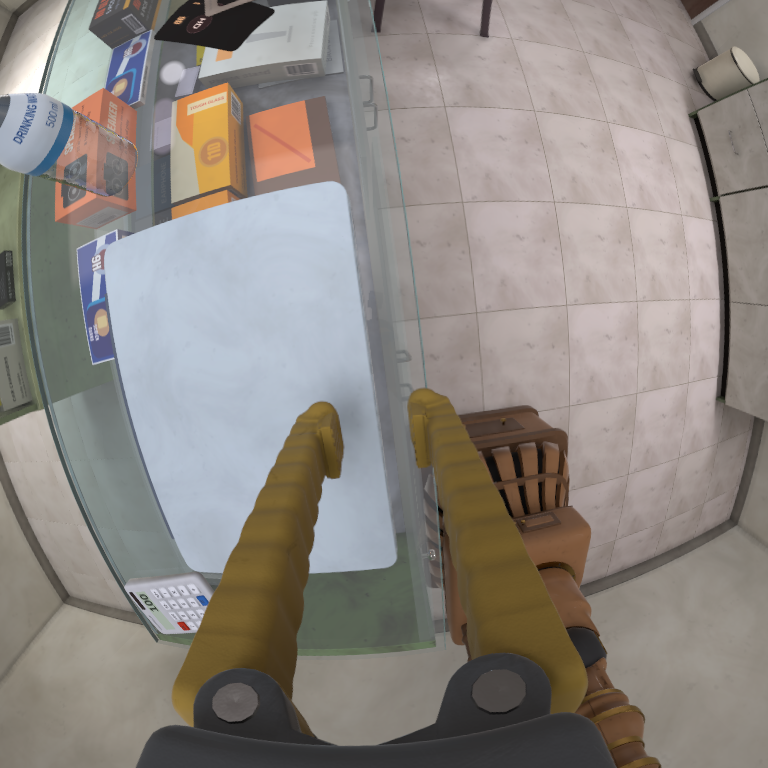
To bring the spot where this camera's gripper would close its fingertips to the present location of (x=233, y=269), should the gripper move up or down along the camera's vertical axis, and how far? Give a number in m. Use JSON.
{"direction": "up", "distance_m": 0.119}

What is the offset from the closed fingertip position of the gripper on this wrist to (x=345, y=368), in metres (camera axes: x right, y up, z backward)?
(-0.024, 0.040, -0.048)

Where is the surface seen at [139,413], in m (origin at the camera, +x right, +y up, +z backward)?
(-0.230, -0.028, -0.284)

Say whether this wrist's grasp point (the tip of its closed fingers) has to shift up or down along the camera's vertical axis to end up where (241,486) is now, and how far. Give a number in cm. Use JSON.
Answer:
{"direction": "down", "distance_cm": 6.5}

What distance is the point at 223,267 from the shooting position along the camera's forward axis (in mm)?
259

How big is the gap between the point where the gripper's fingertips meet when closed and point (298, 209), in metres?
0.175

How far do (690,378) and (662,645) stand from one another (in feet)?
4.446

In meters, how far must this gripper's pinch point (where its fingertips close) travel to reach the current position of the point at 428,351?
1.104

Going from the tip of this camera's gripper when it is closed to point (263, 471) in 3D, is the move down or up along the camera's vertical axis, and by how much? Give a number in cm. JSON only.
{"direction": "down", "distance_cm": 4.9}

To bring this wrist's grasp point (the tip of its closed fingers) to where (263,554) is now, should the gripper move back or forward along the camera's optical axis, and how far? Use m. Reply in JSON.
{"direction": "back", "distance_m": 0.140}

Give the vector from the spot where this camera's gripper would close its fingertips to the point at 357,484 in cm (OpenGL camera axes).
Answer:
(-1.7, -5.9, -7.1)

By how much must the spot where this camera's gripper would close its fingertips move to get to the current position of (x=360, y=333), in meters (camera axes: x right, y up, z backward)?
(-0.012, 0.067, -0.042)

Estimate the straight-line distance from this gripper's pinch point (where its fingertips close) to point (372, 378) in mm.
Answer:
68

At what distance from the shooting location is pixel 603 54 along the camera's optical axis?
99.2 cm

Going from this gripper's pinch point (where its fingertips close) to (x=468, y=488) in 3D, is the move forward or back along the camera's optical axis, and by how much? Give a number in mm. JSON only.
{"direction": "back", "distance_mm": 114}

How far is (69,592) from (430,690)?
261.6 centimetres

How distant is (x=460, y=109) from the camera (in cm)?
109.9

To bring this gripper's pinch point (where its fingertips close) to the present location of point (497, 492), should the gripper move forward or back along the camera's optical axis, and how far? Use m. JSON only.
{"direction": "back", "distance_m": 0.121}

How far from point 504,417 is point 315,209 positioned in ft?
3.774

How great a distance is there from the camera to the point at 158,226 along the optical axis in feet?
0.812
